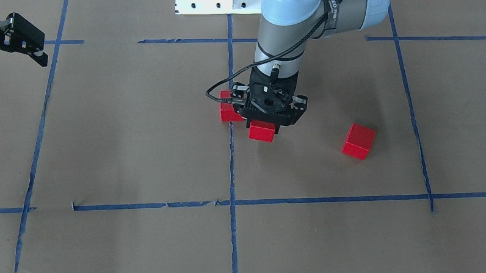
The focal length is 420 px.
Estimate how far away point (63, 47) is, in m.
0.968
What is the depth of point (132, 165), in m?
0.855
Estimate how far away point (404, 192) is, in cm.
85.5
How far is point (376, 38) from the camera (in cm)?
101.8
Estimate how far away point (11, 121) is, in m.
0.885
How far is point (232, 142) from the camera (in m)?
0.888
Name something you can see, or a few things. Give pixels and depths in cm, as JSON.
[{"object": "torn horizontal blue tape", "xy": [119, 206], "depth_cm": 82.0}, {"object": "wrinkled vertical blue tape", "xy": [400, 60], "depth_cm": 99.7}]
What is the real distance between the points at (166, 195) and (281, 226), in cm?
23.6
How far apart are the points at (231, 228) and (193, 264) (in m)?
0.097
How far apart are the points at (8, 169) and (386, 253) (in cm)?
76.2
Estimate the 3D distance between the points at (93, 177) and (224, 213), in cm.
27.6
